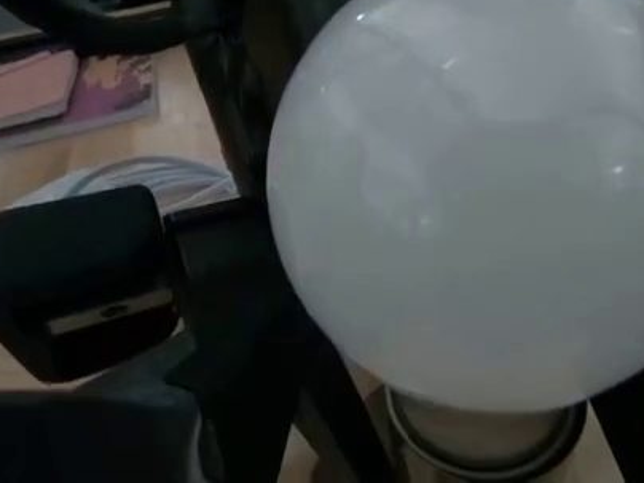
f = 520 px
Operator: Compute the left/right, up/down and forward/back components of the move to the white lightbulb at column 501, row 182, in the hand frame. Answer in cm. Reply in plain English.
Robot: That's 0.2 centimetres right, 3.7 centimetres up and 4.1 centimetres back.
